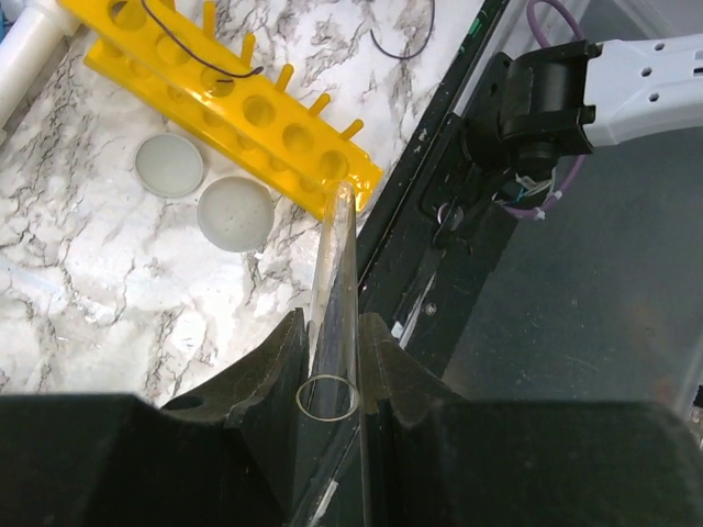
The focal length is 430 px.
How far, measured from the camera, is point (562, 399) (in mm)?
505

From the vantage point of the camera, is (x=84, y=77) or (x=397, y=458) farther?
(x=84, y=77)

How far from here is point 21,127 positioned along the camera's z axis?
0.320 m

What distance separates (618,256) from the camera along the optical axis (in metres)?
0.529

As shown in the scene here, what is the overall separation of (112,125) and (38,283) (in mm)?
136

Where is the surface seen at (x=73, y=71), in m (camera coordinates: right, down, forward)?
(-0.219, -0.153, 0.331)

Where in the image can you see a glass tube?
(335, 253)

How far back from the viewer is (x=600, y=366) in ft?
1.716

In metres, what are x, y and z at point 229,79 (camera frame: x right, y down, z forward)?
(-0.083, -0.125, 0.283)

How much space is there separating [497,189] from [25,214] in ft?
1.372

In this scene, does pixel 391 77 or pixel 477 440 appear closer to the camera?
pixel 477 440

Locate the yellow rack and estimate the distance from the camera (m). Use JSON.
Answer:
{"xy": [220, 100], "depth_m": 0.282}

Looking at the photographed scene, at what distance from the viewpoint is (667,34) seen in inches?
21.42

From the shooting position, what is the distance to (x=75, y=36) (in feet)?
1.086

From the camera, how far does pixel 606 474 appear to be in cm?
3.0

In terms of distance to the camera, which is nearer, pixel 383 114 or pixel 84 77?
pixel 84 77

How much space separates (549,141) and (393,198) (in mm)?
151

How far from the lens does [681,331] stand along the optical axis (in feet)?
1.871

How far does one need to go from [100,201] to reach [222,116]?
0.448 ft
